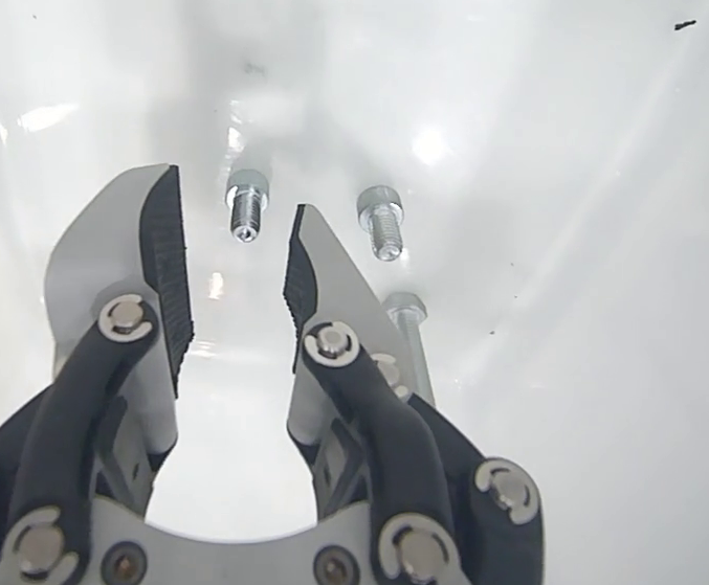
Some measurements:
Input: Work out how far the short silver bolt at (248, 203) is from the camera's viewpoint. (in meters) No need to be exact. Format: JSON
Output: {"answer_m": 0.14}
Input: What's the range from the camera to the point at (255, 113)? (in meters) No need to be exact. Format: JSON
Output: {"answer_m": 0.13}
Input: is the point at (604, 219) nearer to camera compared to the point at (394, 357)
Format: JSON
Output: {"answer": false}
